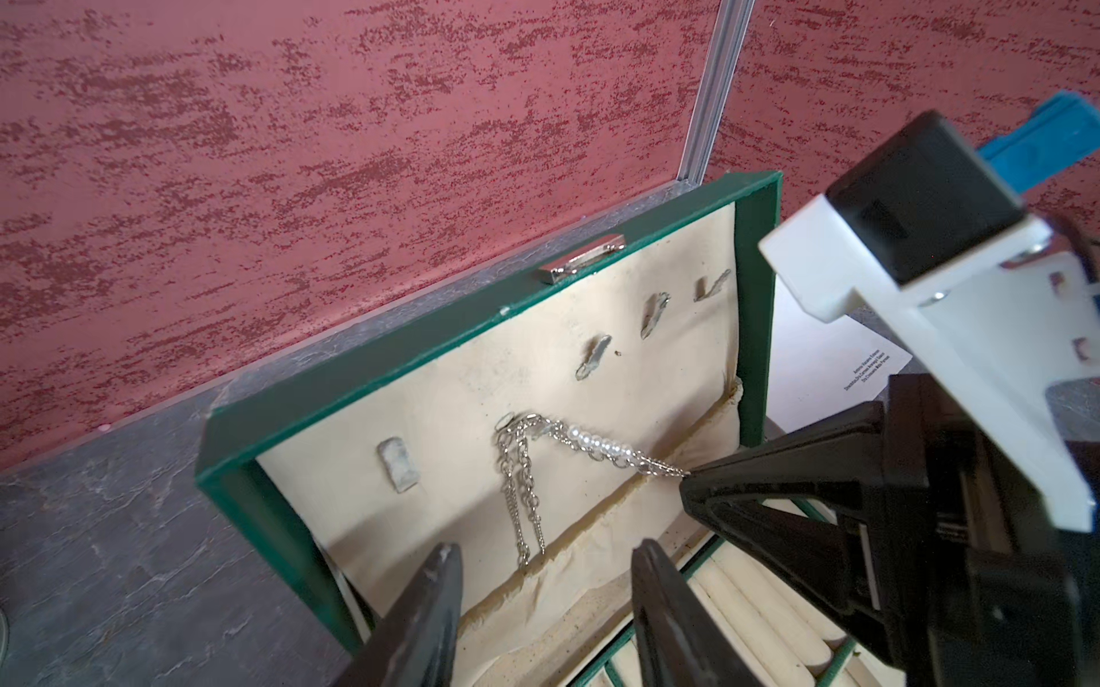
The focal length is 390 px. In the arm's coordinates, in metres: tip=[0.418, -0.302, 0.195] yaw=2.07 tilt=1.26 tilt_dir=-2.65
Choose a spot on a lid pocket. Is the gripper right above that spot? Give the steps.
Lid pocket: at (594, 571)
Where the gripper would land: (540, 657)
Offset right in the image: about 0.027 m
Offset up in the image: about 0.029 m
Image right, in the arm's axes = (cos(yaw), sin(yaw)) = (cos(2.07), sin(2.07)) = (-0.479, 0.878)
Image up, in the arm's axes = (-sin(yaw), cos(yaw)) = (-0.878, -0.479)
Move = offset right * image right + offset up * image up = 0.027 * (-0.479, 0.878) + 0.029 * (-0.878, -0.479) = (-0.038, 0.010) m
Goal = tip + move = (0.418, -0.302) + (-0.038, 0.010) = (0.380, -0.292) m
Distance to move = sqrt((-0.038)^2 + 0.010^2) = 0.039 m
Lined up (within 0.02 m)? 0.039 >= 0.02, so no
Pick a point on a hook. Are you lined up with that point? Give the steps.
Hook: at (535, 429)
Where the gripper would land: (540, 657)
Offset right in the image: about -0.002 m
Offset up in the image: about 0.056 m
Image right, in the arm's axes = (cos(yaw), sin(yaw)) = (cos(2.07), sin(2.07)) = (-0.479, 0.878)
Image up, in the arm's axes = (-sin(yaw), cos(yaw)) = (-0.878, -0.479)
Move = offset right * image right + offset up * image up = -0.002 * (-0.479, 0.878) + 0.056 * (-0.878, -0.479) = (-0.048, -0.029) m
Goal = tip + move = (0.418, -0.302) + (-0.048, -0.029) = (0.370, -0.331) m
Distance to move = sqrt((-0.048)^2 + (-0.029)^2) = 0.056 m
Lined up (within 0.02 m)? 0.056 >= 0.02, so no
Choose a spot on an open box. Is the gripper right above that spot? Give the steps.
Open box: at (333, 382)
Where the gripper would land: (540, 657)
Offset right in the image: about -0.056 m
Offset up in the image: about 0.034 m
Image right, in the arm's axes = (cos(yaw), sin(yaw)) = (cos(2.07), sin(2.07)) = (-0.479, 0.878)
Image up, in the arm's axes = (-sin(yaw), cos(yaw)) = (-0.878, -0.479)
Move = offset right * image right + offset up * image up = -0.056 * (-0.479, 0.878) + 0.034 * (-0.878, -0.479) = (-0.003, -0.065) m
Goal = tip + move = (0.418, -0.302) + (-0.003, -0.065) = (0.415, -0.367) m
Distance to move = sqrt((-0.003)^2 + (-0.065)^2) = 0.065 m
Lined up (within 0.02 m)? 0.065 >= 0.02, so no
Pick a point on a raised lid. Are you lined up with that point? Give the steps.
Raised lid: at (454, 367)
Where the gripper would land: (540, 657)
Offset right in the image: about -0.031 m
Offset up in the image: about 0.054 m
Image right, in the arm's axes = (cos(yaw), sin(yaw)) = (cos(2.07), sin(2.07)) = (-0.479, 0.878)
Image up, in the arm's axes = (-sin(yaw), cos(yaw)) = (-0.878, -0.479)
Move = offset right * image right + offset up * image up = -0.031 * (-0.479, 0.878) + 0.054 * (-0.878, -0.479) = (-0.033, -0.053) m
Goal = tip + move = (0.418, -0.302) + (-0.033, -0.053) = (0.385, -0.355) m
Distance to move = sqrt((-0.033)^2 + (-0.053)^2) = 0.062 m
Lined up (within 0.02 m)? 0.062 >= 0.02, so no
